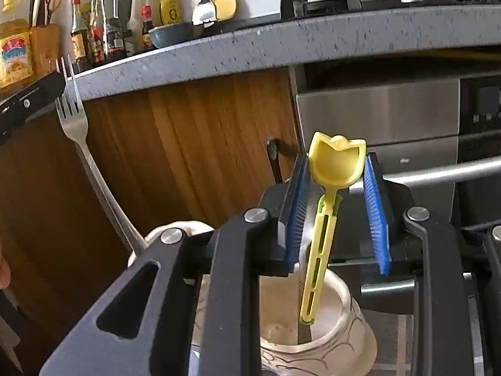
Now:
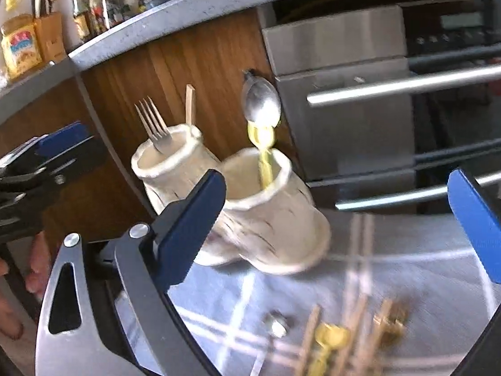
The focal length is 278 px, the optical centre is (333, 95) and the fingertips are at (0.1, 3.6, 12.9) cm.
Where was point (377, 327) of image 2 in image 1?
out of view
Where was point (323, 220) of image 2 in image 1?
[370, 335]
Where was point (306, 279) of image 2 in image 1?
out of view
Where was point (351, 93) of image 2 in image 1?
[396, 178]
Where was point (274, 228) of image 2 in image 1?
[326, 363]
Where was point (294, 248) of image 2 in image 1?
[341, 371]
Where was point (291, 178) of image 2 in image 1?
[351, 309]
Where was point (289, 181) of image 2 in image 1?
[350, 314]
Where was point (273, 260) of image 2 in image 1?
out of view
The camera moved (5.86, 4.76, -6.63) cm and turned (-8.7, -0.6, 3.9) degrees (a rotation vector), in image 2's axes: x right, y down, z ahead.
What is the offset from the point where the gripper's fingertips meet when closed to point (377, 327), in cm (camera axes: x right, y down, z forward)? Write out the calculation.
In image 1: out of view, so can't triangulate
Depth ≈ 17.3 cm
Right of the camera ≈ 3.8 cm
Down from the camera ≈ 19.8 cm
Offset = (right, down, depth) - fingertips = (3.8, 19.8, 17.3) - (0.1, 3.6, 12.9) = (3.7, 16.2, 4.4) cm
Is that point where the fingertips would close? no
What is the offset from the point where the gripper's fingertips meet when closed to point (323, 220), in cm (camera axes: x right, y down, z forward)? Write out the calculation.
In image 1: (370, 335)
Lens distortion: too large to triangulate
Depth ≈ 28.8 cm
Right of the camera ≈ -1.1 cm
Down from the camera ≈ 14.0 cm
Offset = (right, down, depth) - fingertips = (-1.1, 14.0, 28.8) - (0.1, 3.6, 12.9) = (-1.2, 10.4, 15.9) cm
Is that point where the fingertips would close? no
